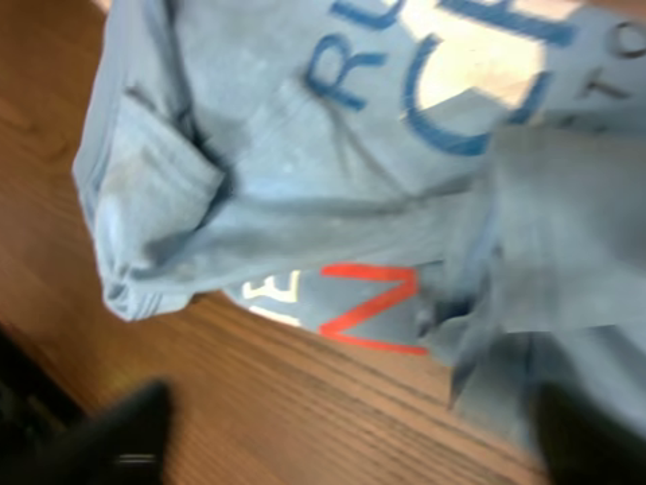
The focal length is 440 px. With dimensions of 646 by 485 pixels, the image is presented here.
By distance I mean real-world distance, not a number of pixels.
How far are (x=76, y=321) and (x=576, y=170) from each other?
0.354m

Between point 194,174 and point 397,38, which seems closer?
point 397,38

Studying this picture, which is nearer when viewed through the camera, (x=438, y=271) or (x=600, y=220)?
(x=600, y=220)

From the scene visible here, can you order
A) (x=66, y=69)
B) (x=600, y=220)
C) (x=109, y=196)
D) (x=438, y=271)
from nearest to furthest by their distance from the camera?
1. (x=600, y=220)
2. (x=438, y=271)
3. (x=109, y=196)
4. (x=66, y=69)

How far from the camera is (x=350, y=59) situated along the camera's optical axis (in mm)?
195

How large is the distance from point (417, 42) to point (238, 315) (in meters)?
0.177

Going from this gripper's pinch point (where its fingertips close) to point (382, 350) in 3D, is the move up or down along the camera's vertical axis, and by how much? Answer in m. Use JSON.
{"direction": "down", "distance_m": 0.020}

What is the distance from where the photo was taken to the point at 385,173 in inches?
7.45

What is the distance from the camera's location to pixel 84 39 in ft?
0.936

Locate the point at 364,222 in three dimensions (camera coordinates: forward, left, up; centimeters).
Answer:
(19.4, -1.9, 0.9)

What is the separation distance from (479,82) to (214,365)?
0.730ft

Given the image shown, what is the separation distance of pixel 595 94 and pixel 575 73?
0.011 meters

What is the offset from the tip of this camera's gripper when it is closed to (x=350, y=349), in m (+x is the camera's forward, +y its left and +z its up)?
(0.134, -0.008, -0.022)

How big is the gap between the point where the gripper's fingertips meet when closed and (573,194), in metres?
0.099

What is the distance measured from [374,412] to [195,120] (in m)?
0.176

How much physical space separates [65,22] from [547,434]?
347 millimetres

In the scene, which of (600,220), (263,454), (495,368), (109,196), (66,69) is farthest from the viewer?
(66,69)

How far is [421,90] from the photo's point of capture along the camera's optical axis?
0.179 m

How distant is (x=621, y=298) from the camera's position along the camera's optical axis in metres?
0.132

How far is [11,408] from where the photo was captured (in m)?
0.352

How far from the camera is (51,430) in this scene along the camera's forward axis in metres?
0.344

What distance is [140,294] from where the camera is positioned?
21.8 cm

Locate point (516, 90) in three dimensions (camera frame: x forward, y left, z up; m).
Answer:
(0.162, -0.074, 0.058)

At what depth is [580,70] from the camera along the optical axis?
0.151m

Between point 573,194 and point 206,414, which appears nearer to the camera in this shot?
point 573,194

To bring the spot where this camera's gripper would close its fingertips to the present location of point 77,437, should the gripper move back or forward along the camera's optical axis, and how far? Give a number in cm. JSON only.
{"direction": "back", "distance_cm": 2.7}

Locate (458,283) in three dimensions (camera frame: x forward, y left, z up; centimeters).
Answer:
(16.8, -5.3, -1.6)
